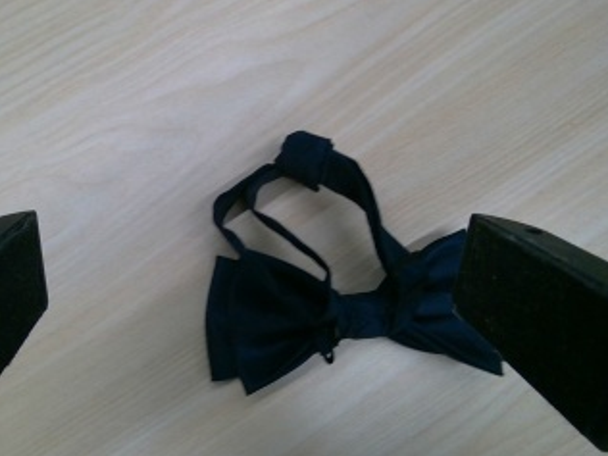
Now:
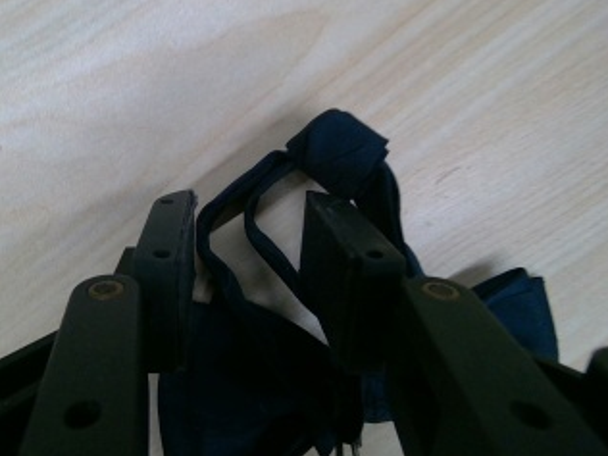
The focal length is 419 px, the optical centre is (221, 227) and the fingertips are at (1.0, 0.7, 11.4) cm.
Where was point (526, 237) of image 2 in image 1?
[462, 199]
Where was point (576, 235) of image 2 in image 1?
[501, 198]
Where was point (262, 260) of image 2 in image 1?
[267, 229]
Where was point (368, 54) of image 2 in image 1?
[334, 83]
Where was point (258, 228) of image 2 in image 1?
[260, 211]
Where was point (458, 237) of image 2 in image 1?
[409, 199]
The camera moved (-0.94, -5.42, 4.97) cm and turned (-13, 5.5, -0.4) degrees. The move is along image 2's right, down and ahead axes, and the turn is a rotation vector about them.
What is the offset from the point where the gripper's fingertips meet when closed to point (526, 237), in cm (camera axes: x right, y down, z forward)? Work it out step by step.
In image 1: (462, 199)
Lens distortion: small
Corrected for the turn = (462, 199) rotated by (13, -5.5, 0.4) degrees = (420, 106)
Disparity in y = 106 - 237 = -131 px
Pixels from centre = 106 - 227 = -121 px
Depth = (focal length × move down - pixels from centre × move ahead) / disparity = (419 × (-5.42) - (-121) × 4.97) / (-131) = (-2270.98 - (-601.37)) / (-131) = -1669.61 / (-131) = 12.7 cm
Right of the camera = (x - centre x) × depth / focal length = (526 - 221) × 12.7 / 419 = 9.2 cm
Down from the camera = (y - centre y) × depth / focal length = (237 - 227) × 12.7 / 419 = 0.3 cm
From the fingertips = (right, down, depth) - fingertips = (9.2, 0.3, 12.7) - (1.0, 0.7, 11.4) = (8.2, -0.4, 1.3) cm
Is that point where the fingertips would close? no
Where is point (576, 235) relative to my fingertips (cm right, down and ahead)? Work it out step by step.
In image 1: (501, 198)
Lens distortion: small
Corrected for the turn = (501, 198) rotated by (13, -5.5, 0.4) degrees = (456, 106)
Disparity in y = 106 - 235 = -129 px
Pixels from centre = 106 - 227 = -121 px
Depth = (focal length × move down - pixels from centre × move ahead) / disparity = (419 × (-5.42) - (-121) × 4.97) / (-129) = (-2270.98 - (-601.37)) / (-129) = -1669.61 / (-129) = 12.9 cm
Right of the camera = (x - centre x) × depth / focal length = (576 - 221) × 12.9 / 419 = 10.9 cm
Down from the camera = (y - centre y) × depth / focal length = (235 - 227) × 12.9 / 419 = 0.2 cm
From the fingertips = (right, down, depth) - fingertips = (10.9, 0.2, 12.9) - (1.0, 0.7, 11.4) = (9.9, -0.5, 1.5) cm
Is that point where the fingertips would close? no
